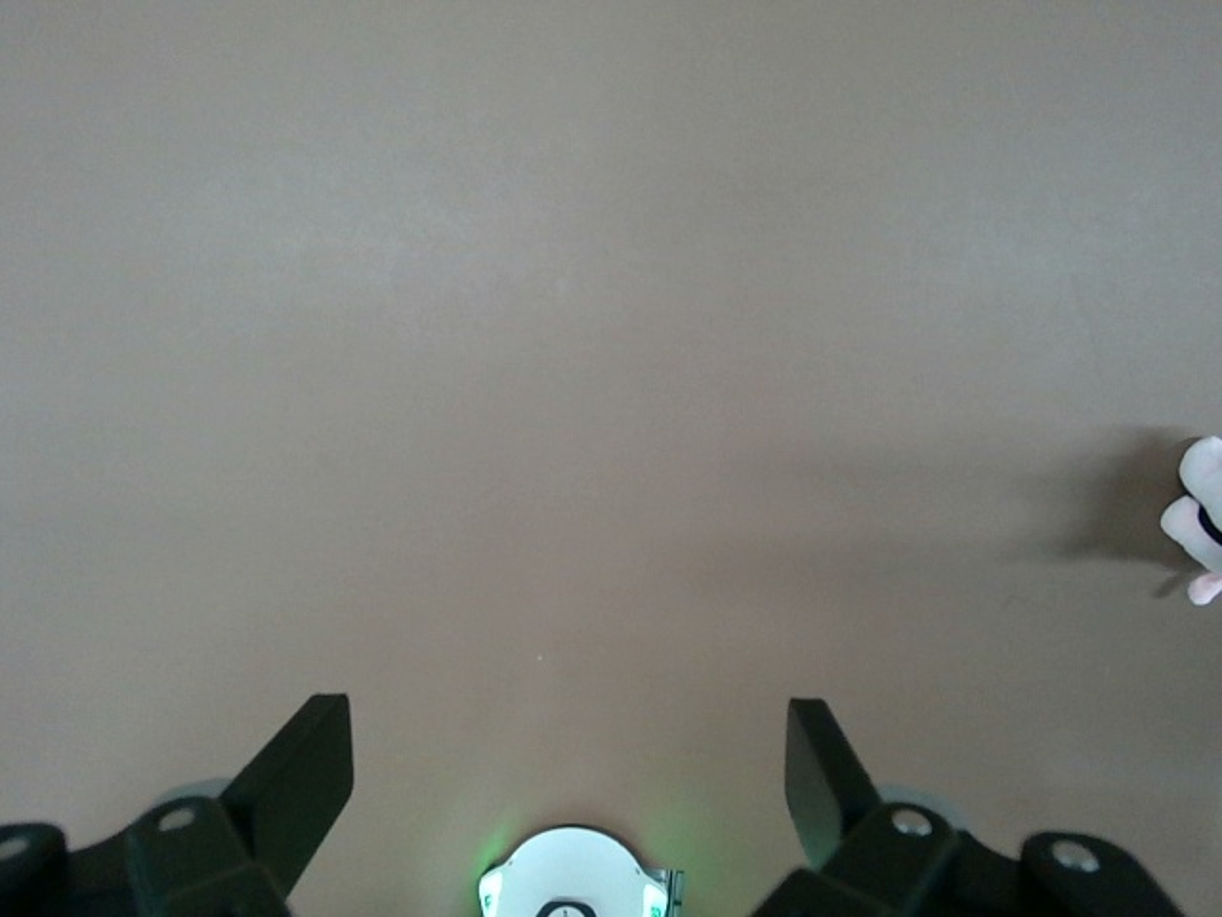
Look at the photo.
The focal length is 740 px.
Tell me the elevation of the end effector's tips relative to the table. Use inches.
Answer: Roughly 19.0 inches
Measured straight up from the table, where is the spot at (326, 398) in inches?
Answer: Roughly 0.0 inches
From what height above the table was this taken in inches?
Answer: Roughly 24.9 inches
